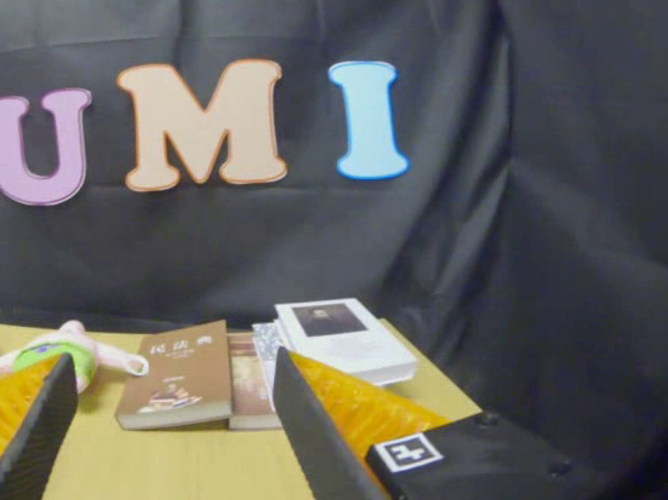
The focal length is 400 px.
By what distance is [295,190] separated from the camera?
35.86 inches

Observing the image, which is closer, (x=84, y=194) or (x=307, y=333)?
(x=307, y=333)

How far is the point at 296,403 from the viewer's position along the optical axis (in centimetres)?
13.1

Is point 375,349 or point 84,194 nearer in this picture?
point 375,349

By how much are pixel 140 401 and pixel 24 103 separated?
84.2cm

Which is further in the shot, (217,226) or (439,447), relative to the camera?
(217,226)

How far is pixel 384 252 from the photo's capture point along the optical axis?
3.172 feet

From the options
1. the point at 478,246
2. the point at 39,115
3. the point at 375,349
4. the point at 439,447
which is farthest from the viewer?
the point at 478,246

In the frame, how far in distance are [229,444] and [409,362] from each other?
10.96 inches

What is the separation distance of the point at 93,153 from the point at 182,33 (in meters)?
0.404

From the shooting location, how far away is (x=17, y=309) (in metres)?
0.780

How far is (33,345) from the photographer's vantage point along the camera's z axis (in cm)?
46.4

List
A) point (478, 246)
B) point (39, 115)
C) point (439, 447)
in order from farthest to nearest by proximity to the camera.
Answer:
1. point (478, 246)
2. point (39, 115)
3. point (439, 447)

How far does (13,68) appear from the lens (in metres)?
0.648

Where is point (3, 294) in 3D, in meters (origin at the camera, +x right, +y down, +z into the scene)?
(-0.825, 0.165, 0.760)

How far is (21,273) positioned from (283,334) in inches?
27.11

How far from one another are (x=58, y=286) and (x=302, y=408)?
950mm

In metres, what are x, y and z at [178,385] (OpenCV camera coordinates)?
(-0.207, 0.234, 0.520)

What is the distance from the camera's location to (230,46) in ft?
2.621

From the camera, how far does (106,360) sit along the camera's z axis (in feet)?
1.784

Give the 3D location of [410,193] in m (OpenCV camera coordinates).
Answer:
(0.193, -0.150, 0.959)

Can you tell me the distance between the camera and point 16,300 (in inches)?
30.54

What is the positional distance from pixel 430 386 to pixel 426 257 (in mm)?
443
